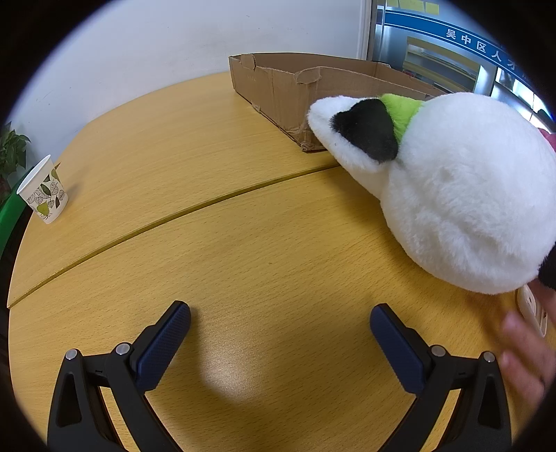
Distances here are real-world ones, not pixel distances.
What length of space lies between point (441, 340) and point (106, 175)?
415 mm

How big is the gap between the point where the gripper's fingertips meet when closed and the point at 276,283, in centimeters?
0.9

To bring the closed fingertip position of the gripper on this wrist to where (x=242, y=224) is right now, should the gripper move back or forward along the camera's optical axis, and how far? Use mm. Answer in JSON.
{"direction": "forward", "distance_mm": 37}

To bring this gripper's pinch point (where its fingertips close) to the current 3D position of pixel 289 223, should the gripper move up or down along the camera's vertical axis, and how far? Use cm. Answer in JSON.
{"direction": "up", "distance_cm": 4.5}

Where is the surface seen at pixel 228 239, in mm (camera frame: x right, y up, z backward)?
(-37, -3, -159)

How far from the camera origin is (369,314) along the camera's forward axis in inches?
4.92

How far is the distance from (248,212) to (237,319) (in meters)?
0.088

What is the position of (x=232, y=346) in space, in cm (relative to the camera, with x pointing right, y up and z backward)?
(-2.6, -6.5, -11.3)

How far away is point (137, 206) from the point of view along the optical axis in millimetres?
180

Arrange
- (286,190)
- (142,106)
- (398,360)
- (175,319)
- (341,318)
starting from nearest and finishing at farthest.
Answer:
(398,360)
(175,319)
(341,318)
(286,190)
(142,106)

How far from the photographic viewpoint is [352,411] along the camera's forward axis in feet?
0.286

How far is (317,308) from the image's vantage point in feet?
0.421

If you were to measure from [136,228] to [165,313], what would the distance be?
10.9cm

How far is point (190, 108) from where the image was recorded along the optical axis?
0.354 meters

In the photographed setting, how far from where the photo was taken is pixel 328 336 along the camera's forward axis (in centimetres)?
11.7

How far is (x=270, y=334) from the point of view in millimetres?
118

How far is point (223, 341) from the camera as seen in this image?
0.115m

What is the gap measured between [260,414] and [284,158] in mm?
229

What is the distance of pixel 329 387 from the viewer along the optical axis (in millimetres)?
98

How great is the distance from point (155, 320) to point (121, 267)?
5.9 cm

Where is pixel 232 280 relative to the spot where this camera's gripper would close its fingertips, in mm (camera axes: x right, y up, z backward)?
(-30, 5, -9)

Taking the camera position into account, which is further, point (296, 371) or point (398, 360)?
point (296, 371)

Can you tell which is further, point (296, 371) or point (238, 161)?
point (238, 161)

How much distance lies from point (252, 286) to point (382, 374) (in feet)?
0.340

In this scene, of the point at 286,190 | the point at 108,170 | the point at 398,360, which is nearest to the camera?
the point at 398,360

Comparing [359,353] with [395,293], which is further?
[395,293]

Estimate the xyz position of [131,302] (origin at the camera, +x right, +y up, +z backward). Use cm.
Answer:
(-10.7, -4.8, -12.4)
